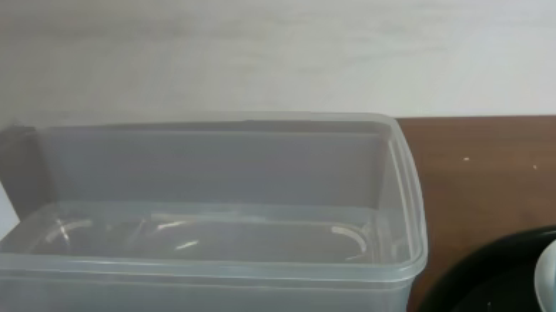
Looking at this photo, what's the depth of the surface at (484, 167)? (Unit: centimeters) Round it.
~49 centimeters
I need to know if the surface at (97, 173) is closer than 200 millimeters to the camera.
no
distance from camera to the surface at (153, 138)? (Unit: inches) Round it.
~16 inches
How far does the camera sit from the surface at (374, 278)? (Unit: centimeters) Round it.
~21 centimeters
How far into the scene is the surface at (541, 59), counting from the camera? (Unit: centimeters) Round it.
~58 centimeters
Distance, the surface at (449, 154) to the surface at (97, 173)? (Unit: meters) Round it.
~0.37 meters
